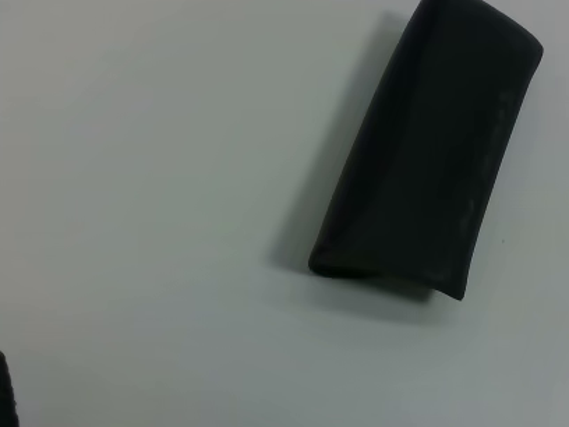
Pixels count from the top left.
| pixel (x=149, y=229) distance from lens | 41 cm. |
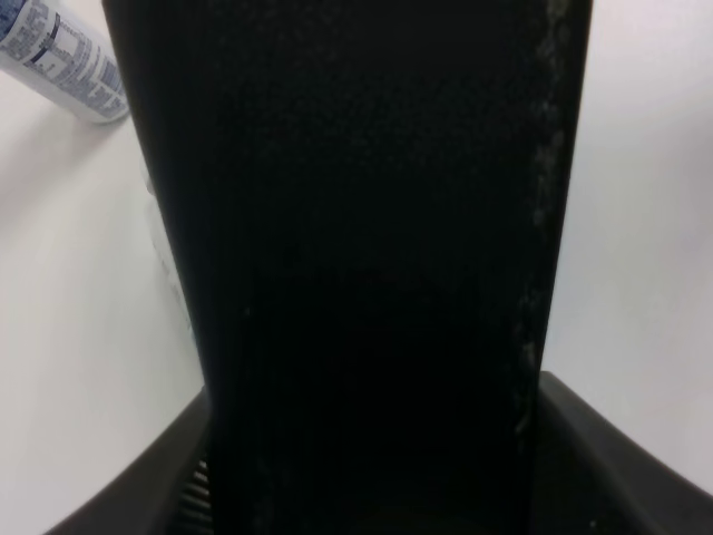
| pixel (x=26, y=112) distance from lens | 44 cm. |
